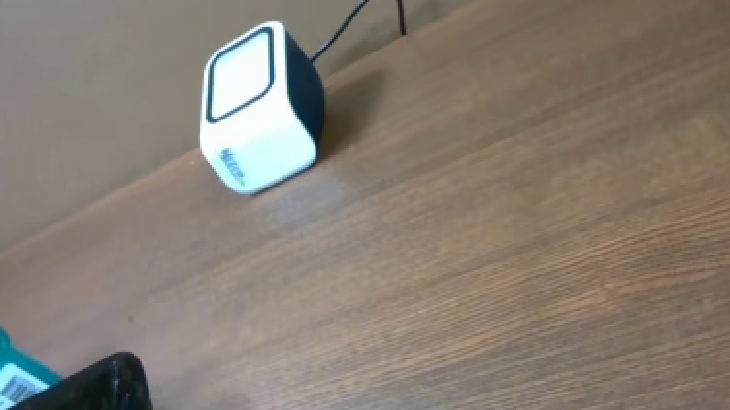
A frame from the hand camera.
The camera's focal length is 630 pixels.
> From the viewpoint of this shot, is the surface at (290, 125) under 50 inches away?
A) No
B) Yes
B
> Could you estimate how far the surface at (719, 63) is from the camera?
A) 28.1 inches
B) 12.6 inches
C) 8.5 inches
D) 18.9 inches
B
> Report the point-to-point distance between the surface at (282, 381) and the surface at (402, 121).
A) 8.6 inches
B) 5.6 inches
A
> is the surface at (53, 333) further away than 13 inches from cam
A) No
B) Yes
B
